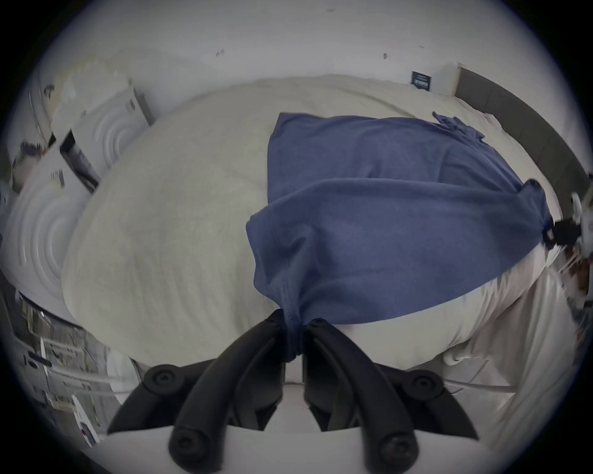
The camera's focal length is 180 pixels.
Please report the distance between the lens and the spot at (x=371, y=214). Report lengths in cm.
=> 16.9 centimetres
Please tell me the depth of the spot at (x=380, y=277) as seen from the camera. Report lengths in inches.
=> 5.7 inches
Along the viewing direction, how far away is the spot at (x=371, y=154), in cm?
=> 21.9 centimetres
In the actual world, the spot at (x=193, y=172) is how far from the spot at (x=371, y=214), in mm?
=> 275 millimetres
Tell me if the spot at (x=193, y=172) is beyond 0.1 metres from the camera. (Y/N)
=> Y
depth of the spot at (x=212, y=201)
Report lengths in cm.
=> 20.4 centimetres
